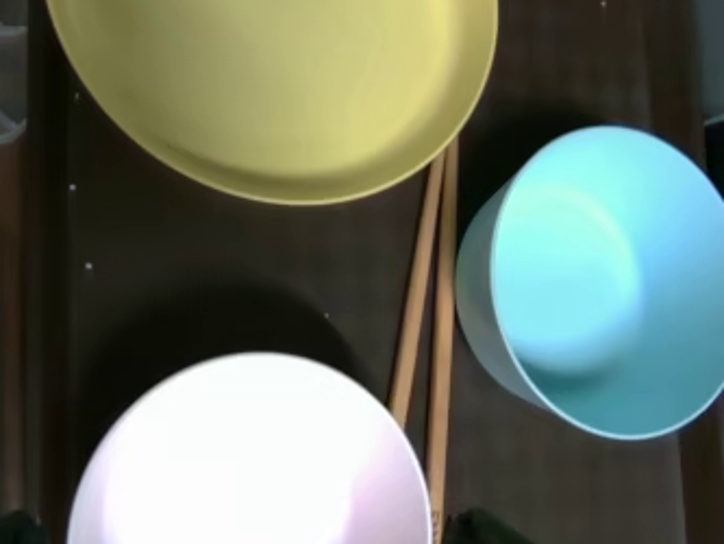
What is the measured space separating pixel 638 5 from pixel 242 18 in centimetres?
20.1

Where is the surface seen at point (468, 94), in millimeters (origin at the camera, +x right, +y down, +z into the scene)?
(42, -73, 306)

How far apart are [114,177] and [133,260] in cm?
3.2

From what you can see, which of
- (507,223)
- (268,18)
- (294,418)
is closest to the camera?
(294,418)

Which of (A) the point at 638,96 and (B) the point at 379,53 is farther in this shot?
(A) the point at 638,96

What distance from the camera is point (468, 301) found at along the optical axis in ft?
0.96

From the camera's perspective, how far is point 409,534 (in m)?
0.24

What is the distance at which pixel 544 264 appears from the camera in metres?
0.33

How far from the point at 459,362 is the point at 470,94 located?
11.1 cm

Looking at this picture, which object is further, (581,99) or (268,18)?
(581,99)

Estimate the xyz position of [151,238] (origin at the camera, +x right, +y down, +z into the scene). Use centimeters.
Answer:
(-8.0, -1.3, 26.0)

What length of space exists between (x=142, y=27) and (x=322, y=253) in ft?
0.37

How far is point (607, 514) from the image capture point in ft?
1.08

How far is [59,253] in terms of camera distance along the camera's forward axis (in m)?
0.24

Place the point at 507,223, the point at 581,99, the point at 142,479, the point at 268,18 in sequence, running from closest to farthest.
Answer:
the point at 142,479
the point at 268,18
the point at 507,223
the point at 581,99

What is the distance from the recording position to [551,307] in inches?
12.94

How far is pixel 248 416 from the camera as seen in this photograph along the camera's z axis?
10.09 inches

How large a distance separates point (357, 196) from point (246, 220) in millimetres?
44

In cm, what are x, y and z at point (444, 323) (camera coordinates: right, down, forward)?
(3.3, 2.1, 30.3)

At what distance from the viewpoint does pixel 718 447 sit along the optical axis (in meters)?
0.34

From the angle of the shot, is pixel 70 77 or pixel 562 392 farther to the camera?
pixel 562 392

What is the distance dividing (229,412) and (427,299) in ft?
0.33

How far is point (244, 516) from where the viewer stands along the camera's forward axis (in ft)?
0.85
